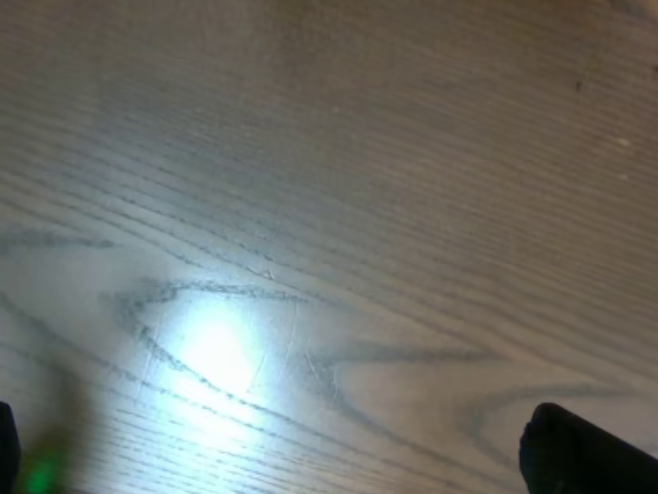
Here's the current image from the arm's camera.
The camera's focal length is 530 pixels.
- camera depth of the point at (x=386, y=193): 0.27 m
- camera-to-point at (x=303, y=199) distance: 0.27 m
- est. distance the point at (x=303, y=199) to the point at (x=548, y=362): 0.17 m
